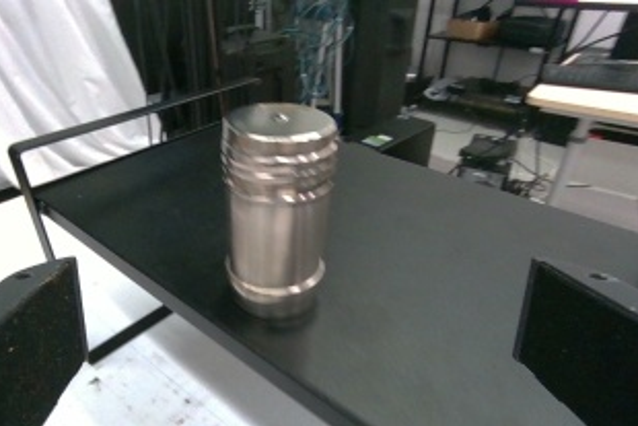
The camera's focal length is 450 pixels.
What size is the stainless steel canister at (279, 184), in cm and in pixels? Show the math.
Physical size ≈ 8.7 cm
Endpoints: (279, 103), (279, 317)
Size in pixels = 317 - 103 = 214 px
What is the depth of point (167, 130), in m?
1.591
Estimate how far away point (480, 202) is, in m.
0.269
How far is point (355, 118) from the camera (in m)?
2.377
